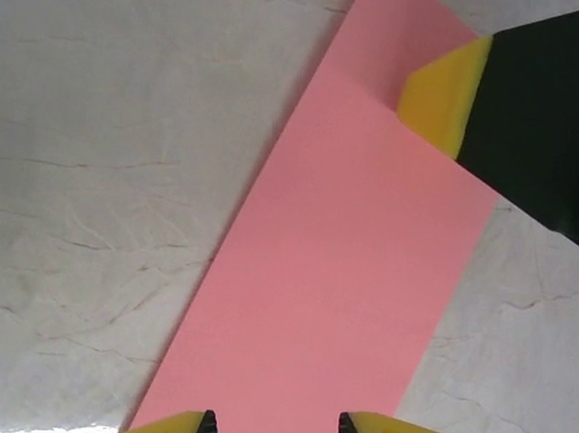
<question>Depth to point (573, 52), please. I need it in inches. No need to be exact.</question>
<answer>5 inches</answer>
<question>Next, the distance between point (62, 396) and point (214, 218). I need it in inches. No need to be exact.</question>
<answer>3 inches</answer>
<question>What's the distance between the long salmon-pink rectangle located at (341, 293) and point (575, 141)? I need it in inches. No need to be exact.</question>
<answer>4 inches</answer>
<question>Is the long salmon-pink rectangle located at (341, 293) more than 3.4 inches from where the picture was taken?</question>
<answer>Yes</answer>
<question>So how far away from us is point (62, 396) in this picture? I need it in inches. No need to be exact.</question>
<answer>6 inches</answer>
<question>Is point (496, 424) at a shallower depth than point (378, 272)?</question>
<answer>No</answer>
